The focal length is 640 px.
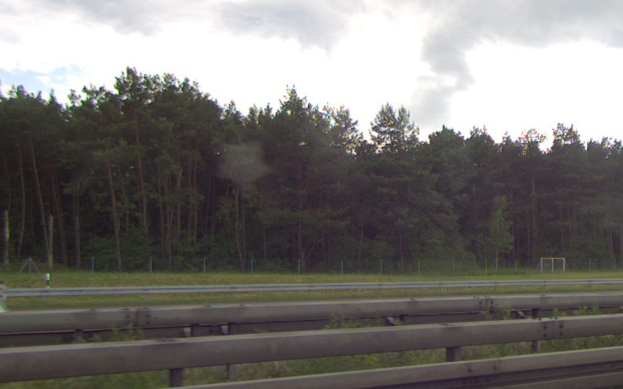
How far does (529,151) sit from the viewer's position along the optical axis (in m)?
64.6

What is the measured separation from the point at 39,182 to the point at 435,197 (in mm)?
32788

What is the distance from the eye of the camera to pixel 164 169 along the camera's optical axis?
48348 millimetres

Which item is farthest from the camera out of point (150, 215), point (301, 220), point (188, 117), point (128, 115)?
point (150, 215)

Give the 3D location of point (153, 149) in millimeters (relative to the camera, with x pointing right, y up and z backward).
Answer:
(-11937, 3268, -51303)

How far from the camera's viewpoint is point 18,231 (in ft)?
156

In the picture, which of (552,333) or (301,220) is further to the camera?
(301,220)

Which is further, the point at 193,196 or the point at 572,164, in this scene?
the point at 572,164

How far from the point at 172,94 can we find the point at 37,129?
31.4 feet

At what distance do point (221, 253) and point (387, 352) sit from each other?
4783 cm

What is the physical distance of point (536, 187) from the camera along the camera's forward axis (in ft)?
206

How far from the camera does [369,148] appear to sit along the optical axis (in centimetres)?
5940

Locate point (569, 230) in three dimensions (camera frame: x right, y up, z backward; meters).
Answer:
(26.48, -3.49, -62.45)

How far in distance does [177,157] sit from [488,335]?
43708 mm

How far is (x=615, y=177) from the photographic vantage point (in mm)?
63590

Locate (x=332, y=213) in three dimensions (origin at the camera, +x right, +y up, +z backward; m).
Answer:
(1.61, -1.37, -47.79)

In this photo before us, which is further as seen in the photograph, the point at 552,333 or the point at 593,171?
the point at 593,171

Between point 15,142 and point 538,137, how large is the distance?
47825 mm

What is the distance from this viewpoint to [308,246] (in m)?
52.4

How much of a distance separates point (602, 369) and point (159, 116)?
43.8 meters

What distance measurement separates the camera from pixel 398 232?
181 feet

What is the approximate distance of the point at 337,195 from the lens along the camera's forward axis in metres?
53.4

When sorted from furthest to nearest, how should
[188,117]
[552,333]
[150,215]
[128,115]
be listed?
[150,215], [188,117], [128,115], [552,333]
